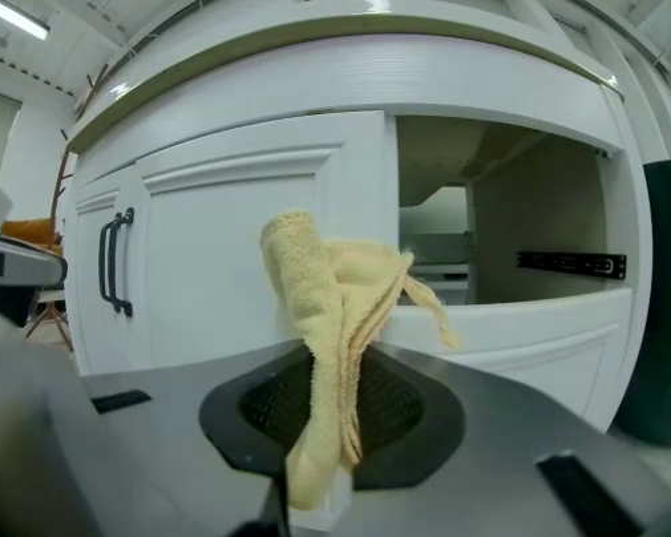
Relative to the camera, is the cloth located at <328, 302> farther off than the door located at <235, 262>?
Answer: no
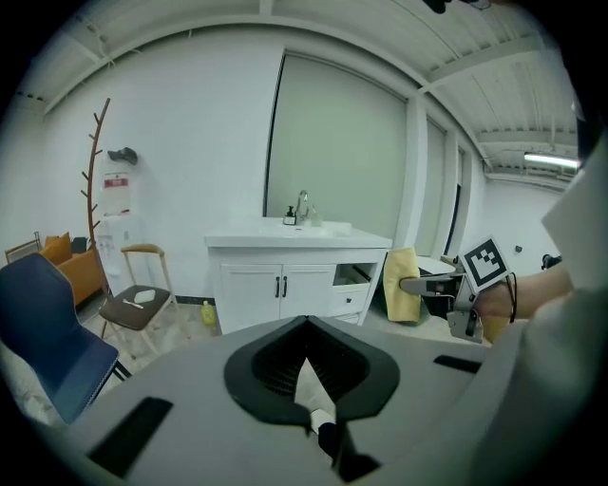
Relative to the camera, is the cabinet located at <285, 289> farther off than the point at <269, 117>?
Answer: no
